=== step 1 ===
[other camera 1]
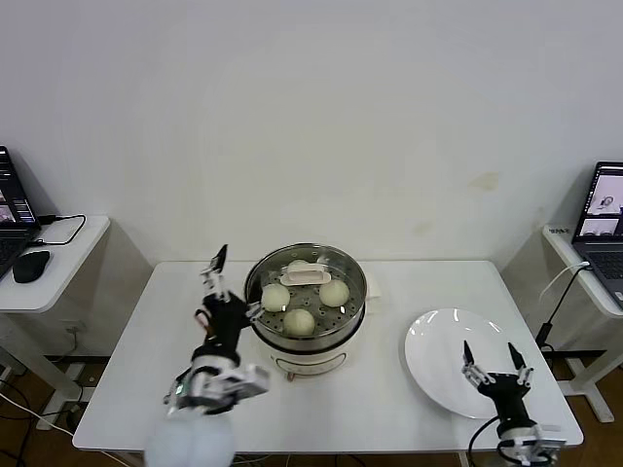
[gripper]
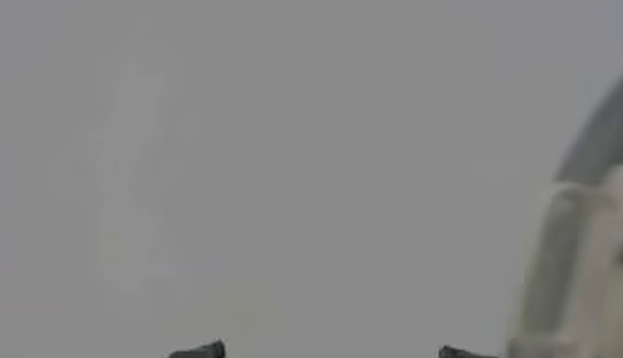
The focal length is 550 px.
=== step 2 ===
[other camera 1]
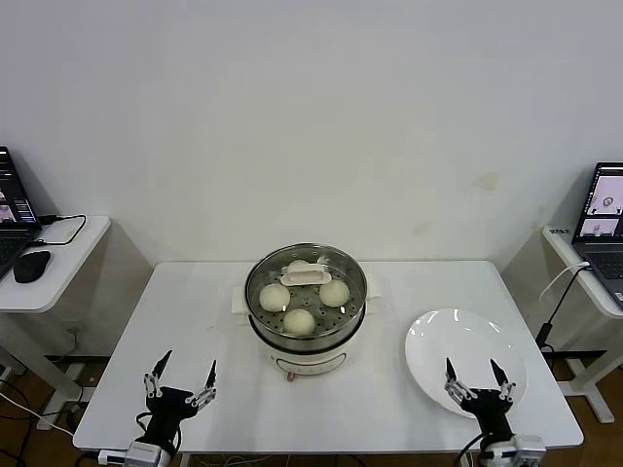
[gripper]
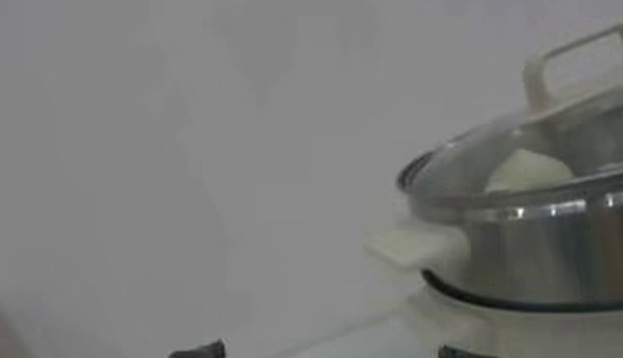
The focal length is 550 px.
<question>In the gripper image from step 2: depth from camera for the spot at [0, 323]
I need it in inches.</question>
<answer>26.7 in</answer>
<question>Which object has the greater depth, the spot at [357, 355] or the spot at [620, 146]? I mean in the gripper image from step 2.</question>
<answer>the spot at [357, 355]</answer>
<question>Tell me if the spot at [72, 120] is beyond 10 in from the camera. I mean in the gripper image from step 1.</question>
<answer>yes</answer>
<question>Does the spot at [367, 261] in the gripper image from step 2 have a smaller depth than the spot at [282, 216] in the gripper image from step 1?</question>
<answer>no</answer>
